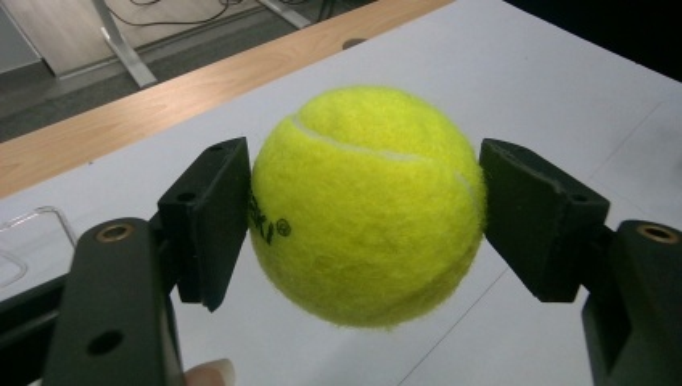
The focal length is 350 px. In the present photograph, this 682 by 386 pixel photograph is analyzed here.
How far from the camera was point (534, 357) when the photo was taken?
22.9cm

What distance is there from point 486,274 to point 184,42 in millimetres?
1777

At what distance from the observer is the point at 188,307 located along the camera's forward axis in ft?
0.761

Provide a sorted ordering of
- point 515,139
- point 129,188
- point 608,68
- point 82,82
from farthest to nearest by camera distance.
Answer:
point 82,82 → point 608,68 → point 515,139 → point 129,188

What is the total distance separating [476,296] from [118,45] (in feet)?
5.920

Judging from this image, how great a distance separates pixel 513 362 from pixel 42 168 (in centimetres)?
43.1

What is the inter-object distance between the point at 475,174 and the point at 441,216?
0.018 metres

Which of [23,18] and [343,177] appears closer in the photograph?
[343,177]

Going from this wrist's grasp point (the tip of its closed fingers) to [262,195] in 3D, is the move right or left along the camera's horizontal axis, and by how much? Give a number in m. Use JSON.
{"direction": "left", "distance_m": 0.022}

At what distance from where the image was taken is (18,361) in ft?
0.201

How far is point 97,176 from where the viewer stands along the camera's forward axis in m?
0.300

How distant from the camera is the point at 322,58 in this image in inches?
18.18

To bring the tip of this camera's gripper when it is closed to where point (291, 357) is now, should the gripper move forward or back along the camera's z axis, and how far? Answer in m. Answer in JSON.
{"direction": "forward", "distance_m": 0.111}

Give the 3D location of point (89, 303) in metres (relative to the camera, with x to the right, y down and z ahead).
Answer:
(-0.040, 0.018, 0.055)

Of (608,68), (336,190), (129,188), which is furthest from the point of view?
(608,68)

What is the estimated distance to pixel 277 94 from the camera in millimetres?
378

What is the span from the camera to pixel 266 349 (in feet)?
0.722

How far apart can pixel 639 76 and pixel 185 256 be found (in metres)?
0.581

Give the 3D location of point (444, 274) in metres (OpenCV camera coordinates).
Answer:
(0.022, 0.017, 0.073)

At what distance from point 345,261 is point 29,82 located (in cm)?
185.5

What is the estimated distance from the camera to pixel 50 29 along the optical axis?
1481mm

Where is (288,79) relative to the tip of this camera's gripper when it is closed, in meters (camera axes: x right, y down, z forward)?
(-0.064, -0.124, 0.287)

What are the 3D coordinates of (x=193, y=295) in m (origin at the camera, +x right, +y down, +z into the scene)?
(-0.033, 0.023, 0.078)

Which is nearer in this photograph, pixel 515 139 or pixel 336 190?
pixel 336 190

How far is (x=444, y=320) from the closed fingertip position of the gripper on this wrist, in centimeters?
17.4

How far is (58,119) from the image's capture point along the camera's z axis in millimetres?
1267

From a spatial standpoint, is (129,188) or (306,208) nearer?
(306,208)
